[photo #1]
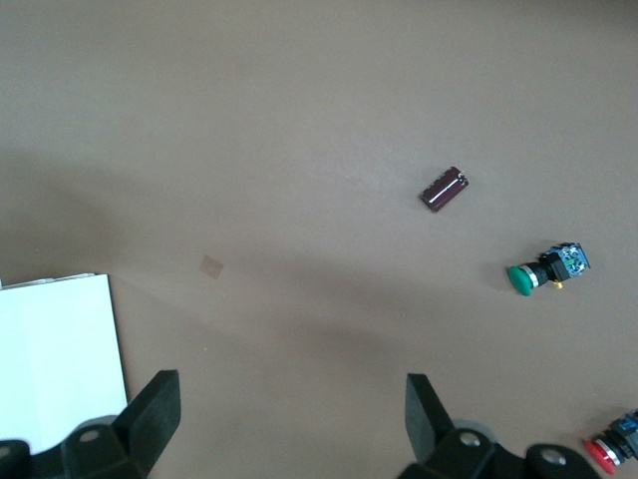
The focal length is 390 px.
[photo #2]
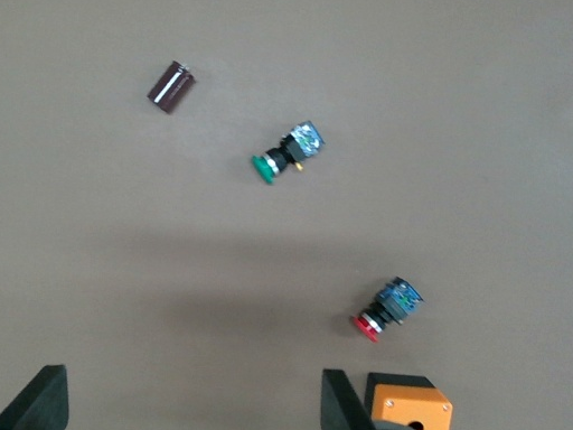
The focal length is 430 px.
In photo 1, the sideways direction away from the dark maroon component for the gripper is left.
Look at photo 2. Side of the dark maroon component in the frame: left.
